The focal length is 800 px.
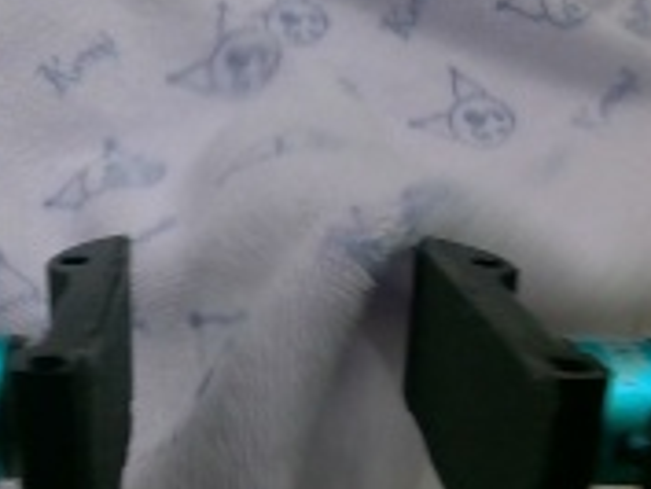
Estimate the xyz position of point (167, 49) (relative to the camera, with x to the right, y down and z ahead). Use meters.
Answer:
(-0.042, -0.051, 0.208)

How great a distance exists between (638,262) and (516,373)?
0.334 feet

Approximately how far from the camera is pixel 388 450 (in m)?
0.13

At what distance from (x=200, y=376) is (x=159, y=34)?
0.11 m

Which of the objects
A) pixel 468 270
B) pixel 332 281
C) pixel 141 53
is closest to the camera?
pixel 468 270

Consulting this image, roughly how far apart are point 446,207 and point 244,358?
4.6cm

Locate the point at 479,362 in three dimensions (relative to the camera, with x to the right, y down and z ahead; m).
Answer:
(0.016, 0.013, 0.091)

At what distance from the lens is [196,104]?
20.2 centimetres

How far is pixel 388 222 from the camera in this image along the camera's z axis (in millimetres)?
129

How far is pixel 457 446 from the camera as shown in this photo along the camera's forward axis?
0.316ft

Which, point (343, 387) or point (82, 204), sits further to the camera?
point (82, 204)

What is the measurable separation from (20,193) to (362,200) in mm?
82

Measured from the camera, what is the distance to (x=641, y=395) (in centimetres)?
8.4

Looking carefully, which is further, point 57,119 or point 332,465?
point 57,119

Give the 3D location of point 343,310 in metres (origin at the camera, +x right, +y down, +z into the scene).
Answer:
(0.002, 0.010, 0.123)

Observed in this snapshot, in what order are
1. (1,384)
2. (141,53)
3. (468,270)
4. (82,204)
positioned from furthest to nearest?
(141,53) > (82,204) > (468,270) > (1,384)

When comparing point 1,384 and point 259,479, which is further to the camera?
point 259,479

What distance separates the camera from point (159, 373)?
0.475ft

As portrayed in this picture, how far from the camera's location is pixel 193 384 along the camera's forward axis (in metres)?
0.14

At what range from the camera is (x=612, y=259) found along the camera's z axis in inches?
6.73

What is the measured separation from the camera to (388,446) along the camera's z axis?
0.429 feet

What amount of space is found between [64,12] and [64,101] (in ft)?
0.09

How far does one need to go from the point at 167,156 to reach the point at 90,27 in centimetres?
4.5
